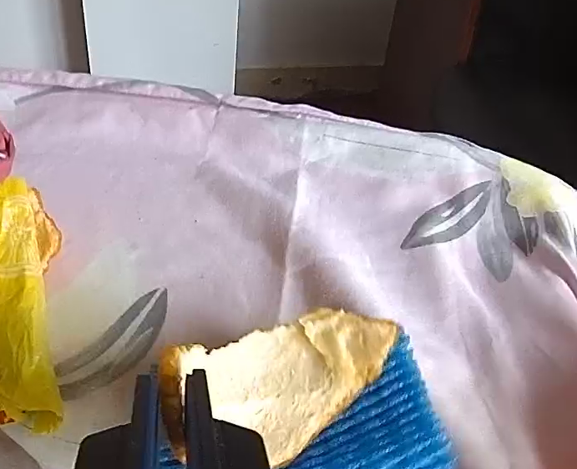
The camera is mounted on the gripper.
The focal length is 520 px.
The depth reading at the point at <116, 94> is 272 mm.
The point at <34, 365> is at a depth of 137 mm.
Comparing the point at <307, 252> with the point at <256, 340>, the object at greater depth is the point at <307, 252>.
